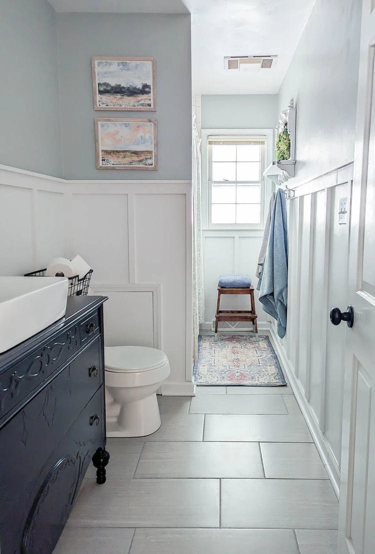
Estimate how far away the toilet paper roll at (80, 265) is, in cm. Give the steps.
Edges: (71, 259), (85, 274)
Physical size ≈ 12.3 cm
Size in pixels = sqrt((85 - 71)^2 + (274 - 259)^2) = 21 px
Focal length ≈ 420 px
Distance from the camera = focal length * physical size / size in pixels = 420 * 12.3 / 21 = 246.0 cm
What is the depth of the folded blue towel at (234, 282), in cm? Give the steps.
Edges: (218, 282), (251, 281)
Physical size ≈ 34.2 cm
Size in pixels = sqrt((251 - 218)^2 + (282 - 281)^2) = 33 px
Distance from the camera = focal length * physical size / size in pixels = 420 * 34.2 / 33 = 435.3 cm
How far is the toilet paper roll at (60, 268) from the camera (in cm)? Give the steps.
Edges: (45, 271), (76, 273)
Physical size ≈ 16.4 cm
Size in pixels = sqrt((76 - 45)^2 + (273 - 271)^2) = 31 px
Distance from the camera = focal length * physical size / size in pixels = 420 * 16.4 / 31 = 222.2 cm
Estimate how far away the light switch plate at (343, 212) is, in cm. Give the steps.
Edges: (343, 197), (342, 224)
Physical size ≈ 11.8 cm
Size in pixels = sqrt((343 - 342)^2 + (224 - 197)^2) = 27 px
Distance from the camera = focal length * physical size / size in pixels = 420 * 11.8 / 27 = 183.6 cm
